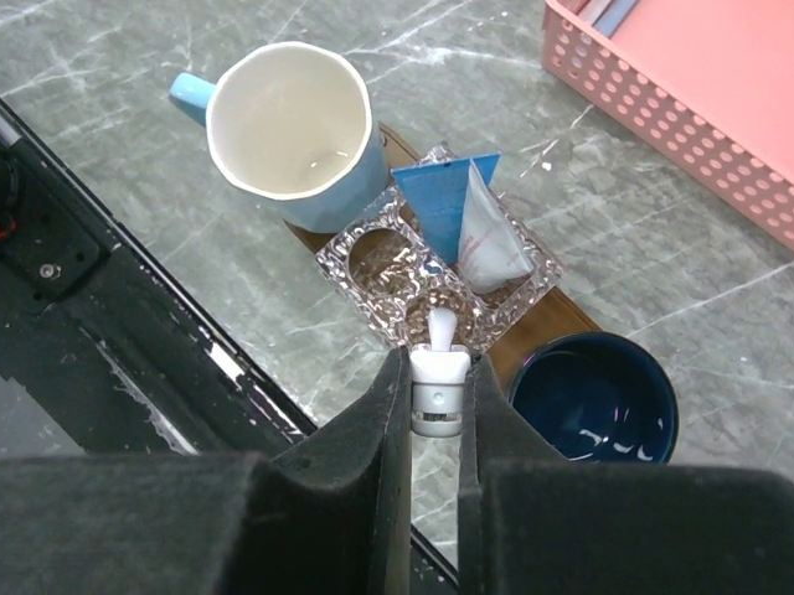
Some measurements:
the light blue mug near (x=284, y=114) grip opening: 3.3 in
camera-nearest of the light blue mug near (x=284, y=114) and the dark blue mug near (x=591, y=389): the light blue mug
